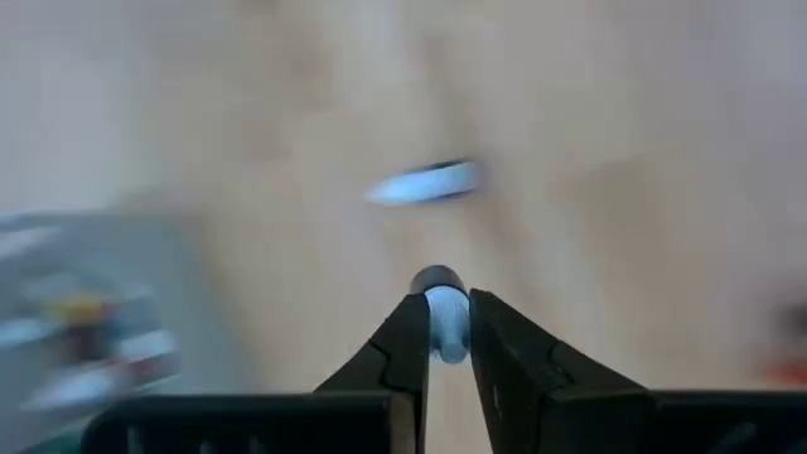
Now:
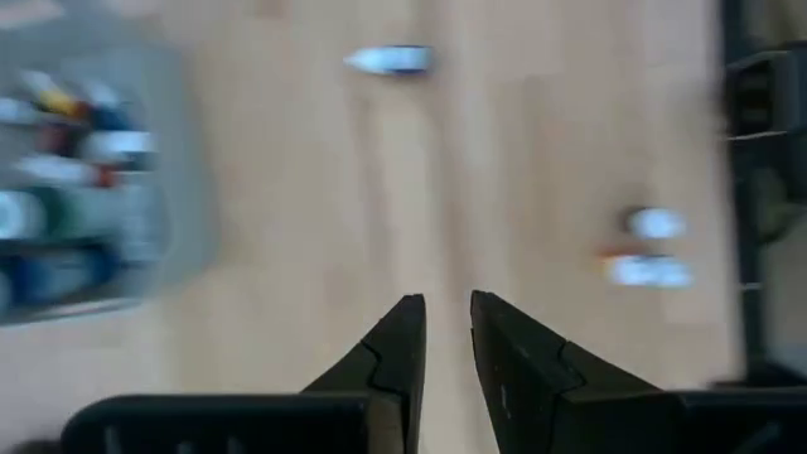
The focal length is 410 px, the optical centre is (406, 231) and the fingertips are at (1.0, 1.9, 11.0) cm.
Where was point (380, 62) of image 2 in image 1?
[412, 191]
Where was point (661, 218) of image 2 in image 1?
out of view
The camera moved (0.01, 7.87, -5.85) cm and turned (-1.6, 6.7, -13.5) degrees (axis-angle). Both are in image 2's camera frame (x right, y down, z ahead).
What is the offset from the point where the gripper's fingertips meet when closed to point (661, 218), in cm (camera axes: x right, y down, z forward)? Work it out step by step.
Same point in image 1: out of view, so can't triangulate
Depth by eye ≈ 24.2 cm
Right of the camera ≈ 15.2 cm
Down from the camera ≈ -0.8 cm
From the fingertips = (right, down, depth) - fingertips = (15.2, -0.8, 24.2) - (1.0, 1.9, 11.0) = (14.2, -2.7, 13.2) cm
Between the fingers? no
